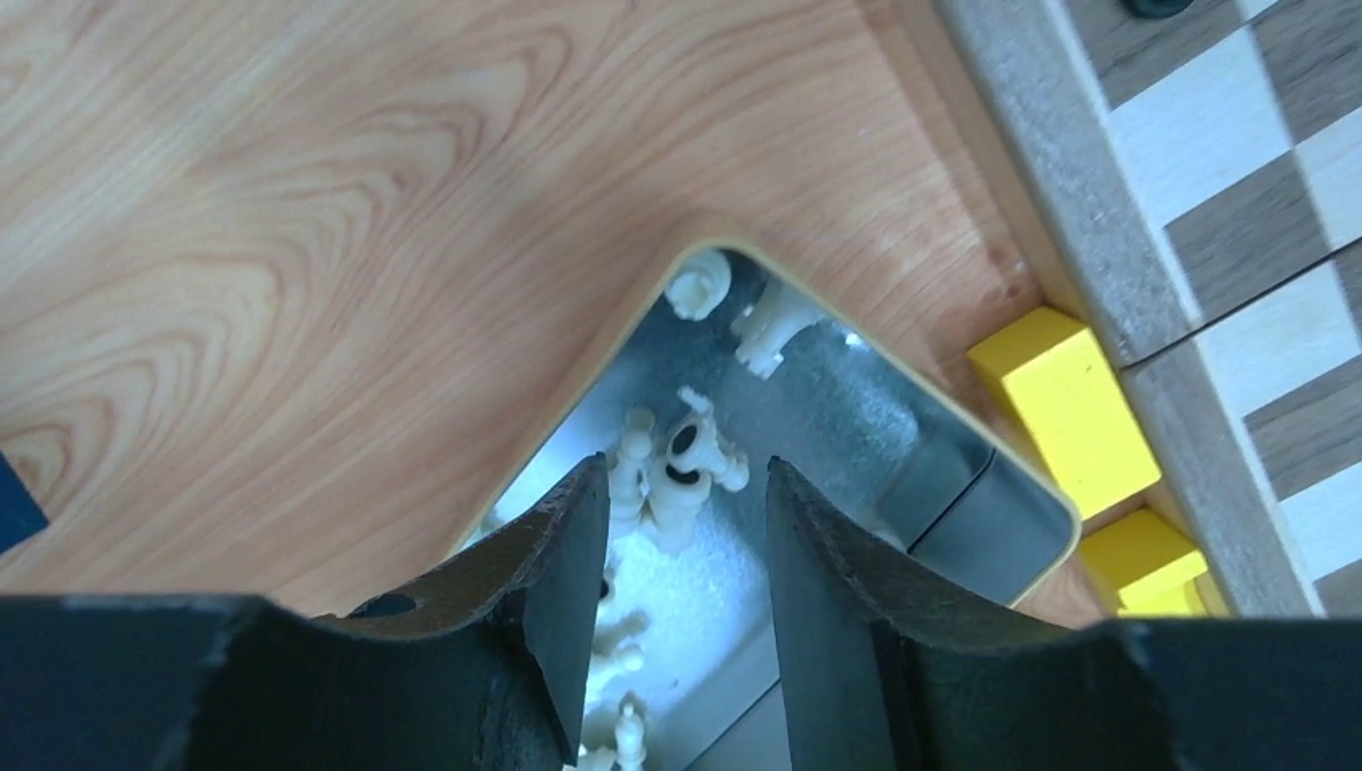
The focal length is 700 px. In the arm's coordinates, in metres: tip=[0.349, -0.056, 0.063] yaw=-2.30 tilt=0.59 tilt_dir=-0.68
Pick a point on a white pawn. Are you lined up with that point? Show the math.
White pawn: at (787, 312)
Going straight down, the gripper lands at: (693, 399)
Error right in the picture ~ 0.024 m
Error up in the picture ~ 0.029 m
Picture right, in the arm's axes = (cos(yaw), sin(yaw)) = (cos(-2.30), sin(-2.30)) = (-0.666, -0.746)
Picture up, in the arm's axes = (-sin(yaw), cos(yaw)) = (0.746, -0.666)
Move = error right * picture right + error up * picture up = 0.024 * (-0.666, -0.746) + 0.029 * (0.746, -0.666) = (0.006, -0.037) m
New position = tip + move = (0.349, -0.056) + (0.006, -0.037) = (0.355, -0.093) m
Distance to move = sqrt(0.006**2 + (-0.037)**2) = 0.037 m
Lined up (within 0.02 m)? 0.037 >= 0.02, so no
